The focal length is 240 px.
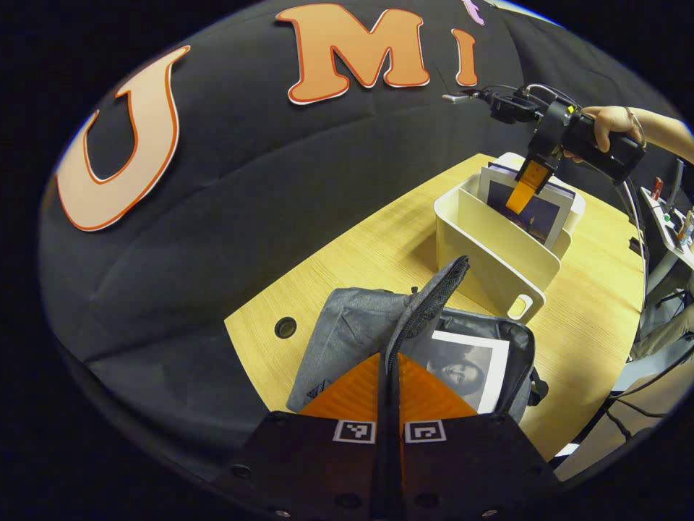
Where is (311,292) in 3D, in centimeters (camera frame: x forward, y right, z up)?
(54.5, -8.7, -8.7)

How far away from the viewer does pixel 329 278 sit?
0.561 m

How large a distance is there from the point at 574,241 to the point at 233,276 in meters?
0.882

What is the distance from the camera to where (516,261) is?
34.9 cm

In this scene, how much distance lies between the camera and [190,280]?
409 millimetres

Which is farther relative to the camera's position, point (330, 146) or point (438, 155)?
point (438, 155)

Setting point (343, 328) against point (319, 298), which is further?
point (319, 298)

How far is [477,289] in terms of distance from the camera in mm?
374

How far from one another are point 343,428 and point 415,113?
2.194 feet

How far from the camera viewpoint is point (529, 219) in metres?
0.297

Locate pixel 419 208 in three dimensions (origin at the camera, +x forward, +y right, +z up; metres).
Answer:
(0.642, 0.211, 0.175)

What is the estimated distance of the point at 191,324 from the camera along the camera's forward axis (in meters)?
0.476

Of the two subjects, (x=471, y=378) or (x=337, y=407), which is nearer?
(x=337, y=407)

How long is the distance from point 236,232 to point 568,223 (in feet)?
2.420

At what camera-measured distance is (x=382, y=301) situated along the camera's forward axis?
44.9cm

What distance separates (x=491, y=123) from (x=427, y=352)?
3.409 ft

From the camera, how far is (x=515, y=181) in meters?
0.274
